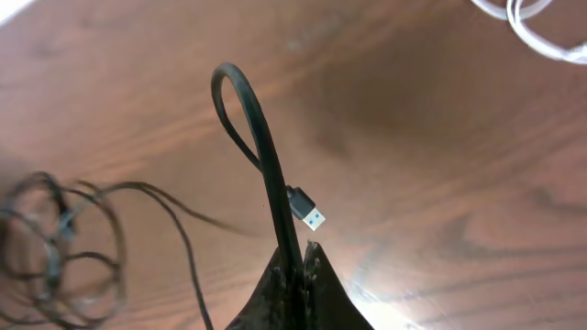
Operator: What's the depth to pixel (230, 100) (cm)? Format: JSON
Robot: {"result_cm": 33.4}
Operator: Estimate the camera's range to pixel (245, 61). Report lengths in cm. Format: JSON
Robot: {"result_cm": 33.6}
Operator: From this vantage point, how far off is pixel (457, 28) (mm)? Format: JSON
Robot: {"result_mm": 275}
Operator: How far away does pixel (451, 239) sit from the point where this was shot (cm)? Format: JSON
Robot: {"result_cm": 25.3}
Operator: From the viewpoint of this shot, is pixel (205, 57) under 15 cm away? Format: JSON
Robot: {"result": false}
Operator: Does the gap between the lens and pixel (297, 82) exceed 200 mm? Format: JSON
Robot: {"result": true}
